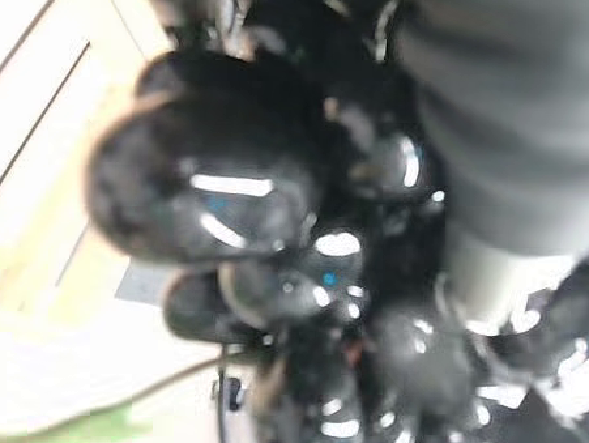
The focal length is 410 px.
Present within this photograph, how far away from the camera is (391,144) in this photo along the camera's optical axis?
2.39 inches

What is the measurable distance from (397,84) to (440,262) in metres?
0.032

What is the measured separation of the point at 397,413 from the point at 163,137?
6.7cm

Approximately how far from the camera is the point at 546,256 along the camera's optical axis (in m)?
0.059

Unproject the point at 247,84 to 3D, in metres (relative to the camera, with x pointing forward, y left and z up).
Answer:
(0.071, 0.007, 0.023)

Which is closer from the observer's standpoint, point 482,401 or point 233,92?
point 233,92

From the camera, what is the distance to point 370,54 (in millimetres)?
67

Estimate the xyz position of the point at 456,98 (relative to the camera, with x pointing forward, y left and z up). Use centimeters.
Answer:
(5.3, -2.1, 1.6)

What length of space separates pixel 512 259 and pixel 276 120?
43 millimetres

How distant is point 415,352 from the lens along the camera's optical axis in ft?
0.253

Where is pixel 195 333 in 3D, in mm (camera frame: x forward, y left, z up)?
(92, 22, -25)

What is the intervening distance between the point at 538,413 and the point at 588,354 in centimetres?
2.0

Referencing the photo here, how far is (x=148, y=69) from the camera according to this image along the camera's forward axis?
0.076m

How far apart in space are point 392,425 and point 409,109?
6.2cm

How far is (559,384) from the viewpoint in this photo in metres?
0.088

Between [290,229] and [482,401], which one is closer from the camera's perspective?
[290,229]

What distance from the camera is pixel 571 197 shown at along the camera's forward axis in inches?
2.00

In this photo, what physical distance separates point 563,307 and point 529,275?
30mm

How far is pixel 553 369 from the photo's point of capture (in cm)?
8.6

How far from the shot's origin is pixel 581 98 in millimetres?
44
